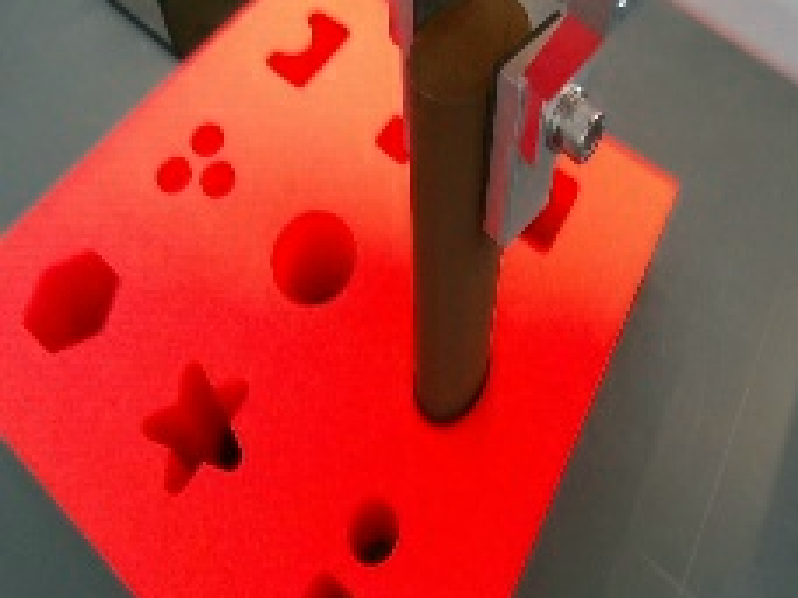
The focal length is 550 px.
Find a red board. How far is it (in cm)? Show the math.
Position in the image: (208, 323)
Edges: (46, 196), (547, 503)
Size in pixels = √((547 - 46)² + (503 - 196)²) = 588 px
Real size ≈ 22.7 cm
Distance = focal length · real size / size in pixels = 550 · 22.7 / 588 = 21.2 cm
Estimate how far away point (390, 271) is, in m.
0.223
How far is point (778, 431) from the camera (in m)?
0.254
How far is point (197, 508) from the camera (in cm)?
18.2
